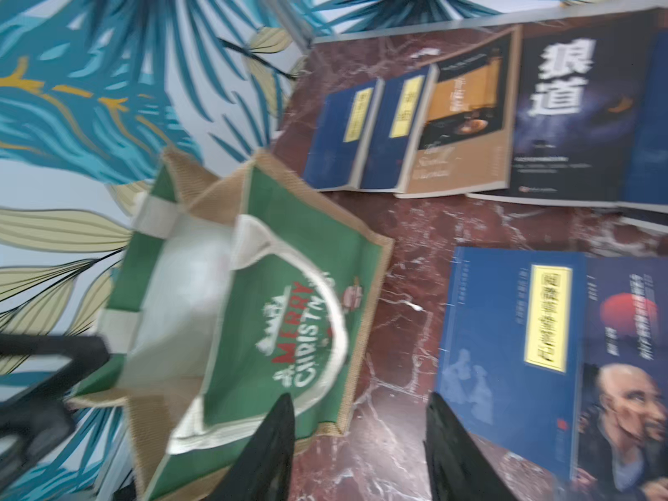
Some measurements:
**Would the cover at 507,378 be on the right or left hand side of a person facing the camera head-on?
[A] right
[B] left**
B

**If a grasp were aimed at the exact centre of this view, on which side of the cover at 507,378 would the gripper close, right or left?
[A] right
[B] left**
B

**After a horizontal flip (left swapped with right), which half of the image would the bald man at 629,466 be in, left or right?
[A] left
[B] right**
A

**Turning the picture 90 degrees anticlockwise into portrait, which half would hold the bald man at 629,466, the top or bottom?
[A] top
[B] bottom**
A

